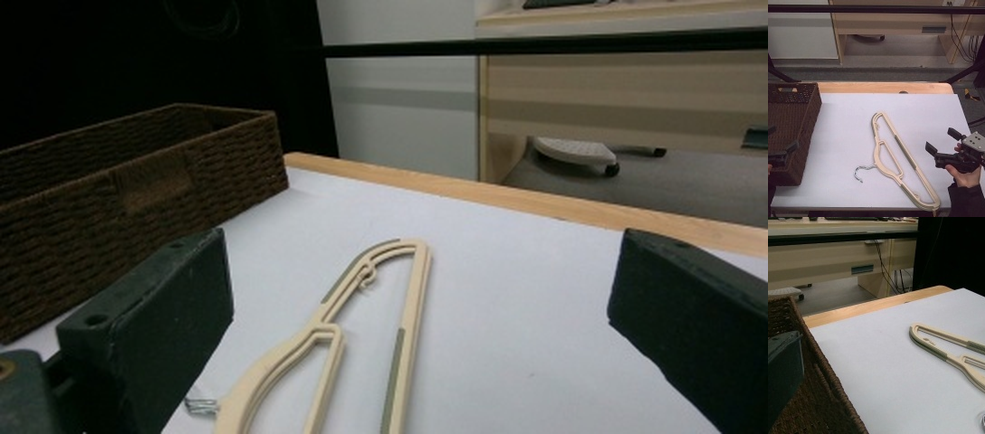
- pixel (333, 275) to the basket seen at (137, 190) dist: 241 mm
- pixel (680, 120) depth estimate: 1194 mm
- depth to the basket seen at (137, 190): 434 mm
- pixel (384, 65) z distance from camera: 1627 mm
- nearest pick (pixel (392, 287), pixel (611, 209)): Pixel (392, 287)
